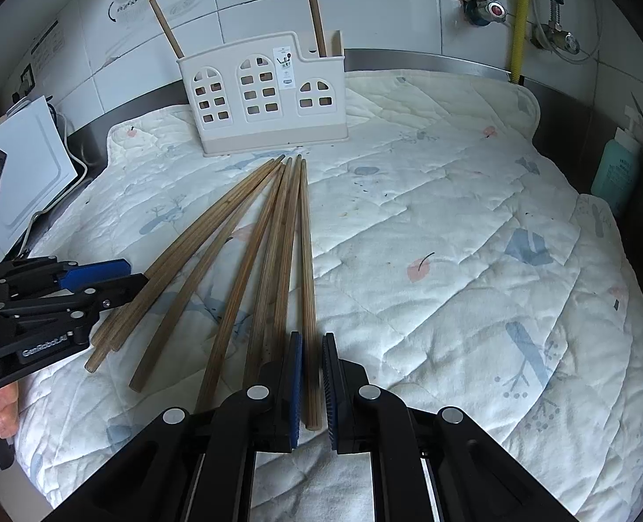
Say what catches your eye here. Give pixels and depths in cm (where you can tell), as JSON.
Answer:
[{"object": "tiled wall", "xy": [376, 13]}, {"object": "white board", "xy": [23, 172]}, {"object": "cream utensil holder", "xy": [265, 102], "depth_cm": 26.3}, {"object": "teal bottle", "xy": [615, 172]}, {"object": "long wooden chopsticks", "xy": [245, 270], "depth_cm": 15.9}]

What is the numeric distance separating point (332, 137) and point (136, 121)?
14.89 inches

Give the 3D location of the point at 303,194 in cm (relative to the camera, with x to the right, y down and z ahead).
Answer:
(-1.4, -5.3, 21.2)

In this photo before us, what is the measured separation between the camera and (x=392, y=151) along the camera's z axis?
0.891 ft

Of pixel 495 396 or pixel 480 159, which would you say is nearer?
pixel 495 396

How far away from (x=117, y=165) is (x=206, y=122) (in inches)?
10.73

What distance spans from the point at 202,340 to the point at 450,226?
0.176m

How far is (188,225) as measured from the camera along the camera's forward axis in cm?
20.5

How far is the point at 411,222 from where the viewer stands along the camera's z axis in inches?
7.26

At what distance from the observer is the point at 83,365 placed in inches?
4.60

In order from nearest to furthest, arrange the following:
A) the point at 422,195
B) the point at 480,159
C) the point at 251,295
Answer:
the point at 251,295, the point at 422,195, the point at 480,159

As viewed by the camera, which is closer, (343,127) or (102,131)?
(343,127)

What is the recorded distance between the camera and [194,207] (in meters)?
0.225

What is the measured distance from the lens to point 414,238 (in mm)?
172

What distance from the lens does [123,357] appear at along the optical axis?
12.3 cm

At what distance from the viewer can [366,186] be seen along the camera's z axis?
0.222m

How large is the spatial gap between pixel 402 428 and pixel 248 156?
12.05 inches

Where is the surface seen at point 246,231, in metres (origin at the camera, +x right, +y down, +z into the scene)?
(-0.054, -0.022, 0.191)
